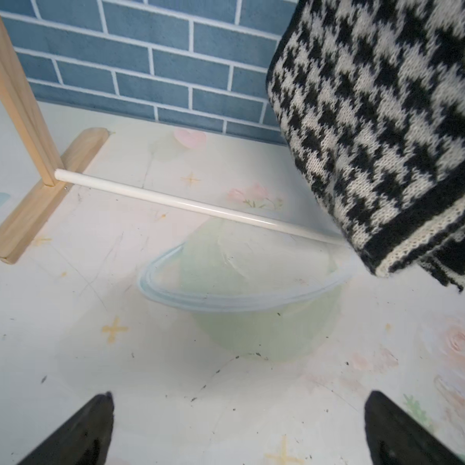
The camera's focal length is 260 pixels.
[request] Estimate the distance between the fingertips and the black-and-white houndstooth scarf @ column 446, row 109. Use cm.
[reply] approx. 15.6cm
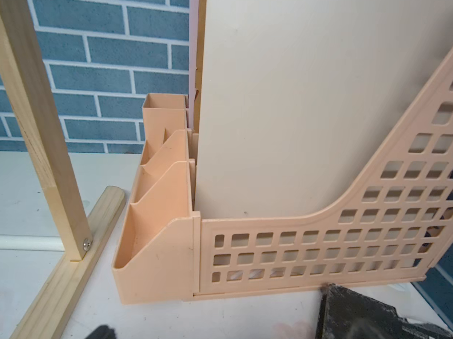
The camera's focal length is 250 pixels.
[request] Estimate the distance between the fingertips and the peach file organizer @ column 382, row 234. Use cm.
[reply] approx. 19.4cm
